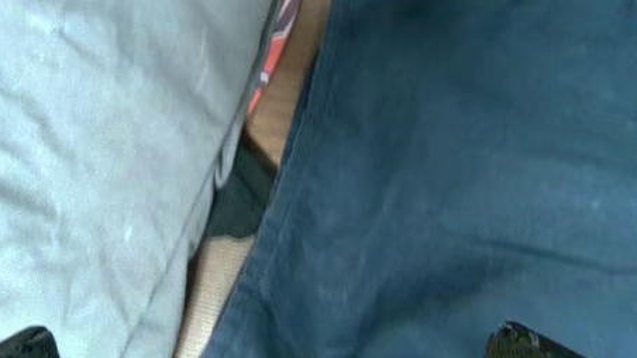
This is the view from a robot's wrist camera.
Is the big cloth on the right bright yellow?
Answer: No, it's dark blue.
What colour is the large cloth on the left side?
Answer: It is light grey.
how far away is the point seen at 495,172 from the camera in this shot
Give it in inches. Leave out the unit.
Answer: 10.6
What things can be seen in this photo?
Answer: Pieces of fabric, a light brown surface, gripper tips
